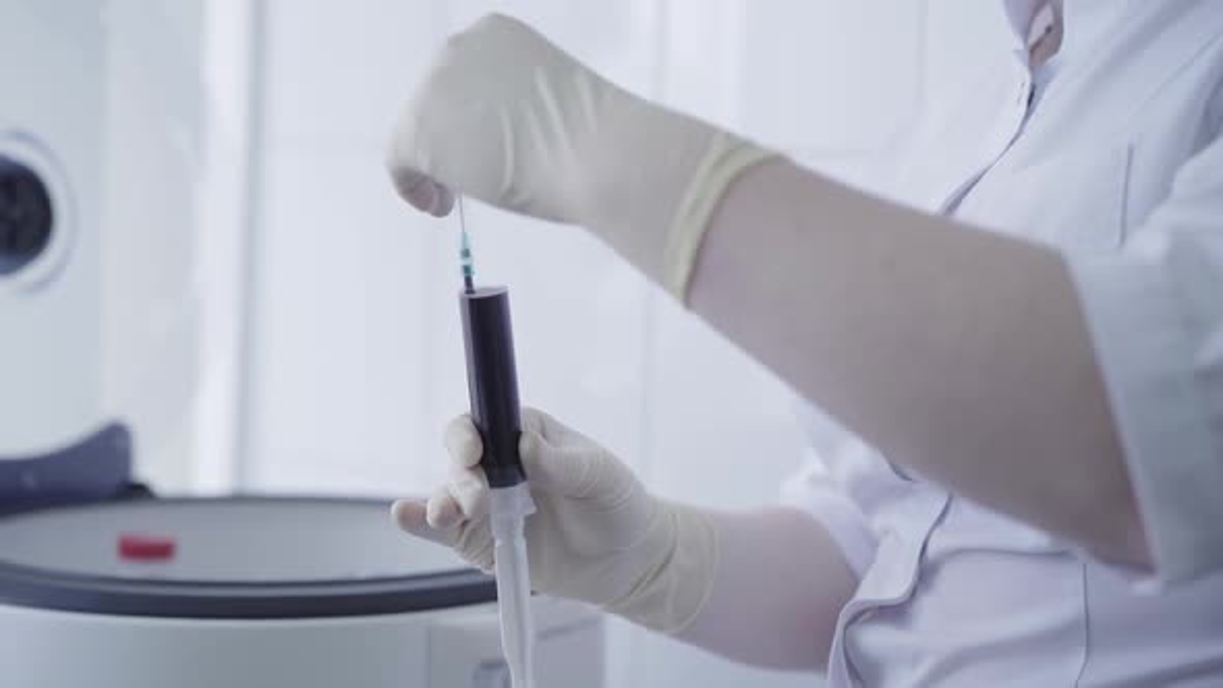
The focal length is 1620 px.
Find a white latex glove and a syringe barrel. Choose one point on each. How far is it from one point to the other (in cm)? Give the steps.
White latex glove: at (562, 148), depth ≈ 78.8 cm
Syringe barrel: at (492, 382), depth ≈ 92.4 cm
Offset in the image plane ≈ 12.5 cm
Depth offset = 92.4 - 78.8 = 13.6 cm
Total distance = √(offset in the image plane² + depth offset²) = √(12.5² + 13.6²) = 18.5 cm
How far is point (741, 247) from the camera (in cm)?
73.8
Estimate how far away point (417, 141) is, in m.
0.845
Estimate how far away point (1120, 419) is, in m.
0.695
